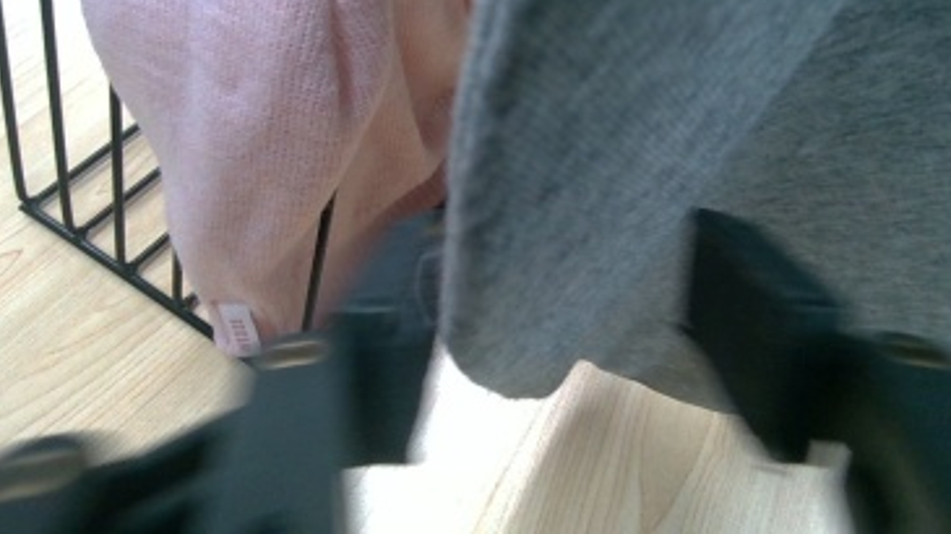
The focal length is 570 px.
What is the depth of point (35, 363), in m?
0.219
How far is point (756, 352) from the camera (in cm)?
7.4
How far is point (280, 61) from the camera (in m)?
0.121
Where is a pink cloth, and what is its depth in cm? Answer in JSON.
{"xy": [259, 56], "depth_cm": 12.2}
